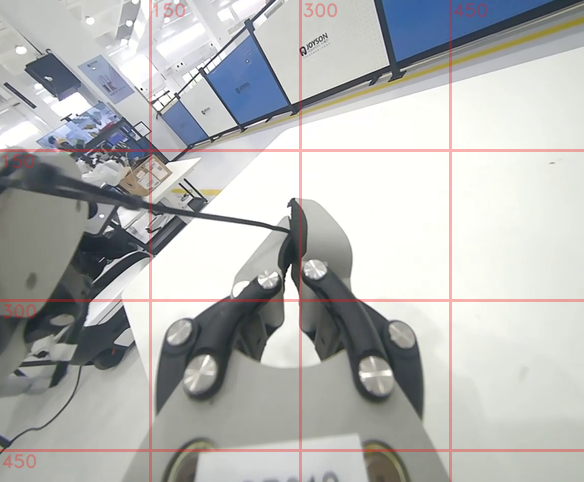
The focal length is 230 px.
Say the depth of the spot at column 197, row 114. 10.5 feet
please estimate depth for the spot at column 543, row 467 0.4 feet
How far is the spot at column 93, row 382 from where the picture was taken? 4.6 feet
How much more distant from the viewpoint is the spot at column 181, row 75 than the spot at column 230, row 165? 4.5 feet
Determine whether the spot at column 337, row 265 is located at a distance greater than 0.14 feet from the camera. yes
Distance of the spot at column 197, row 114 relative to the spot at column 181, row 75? 4.5 feet
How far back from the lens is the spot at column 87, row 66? 8.3 feet
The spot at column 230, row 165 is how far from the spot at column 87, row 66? 6.7 feet
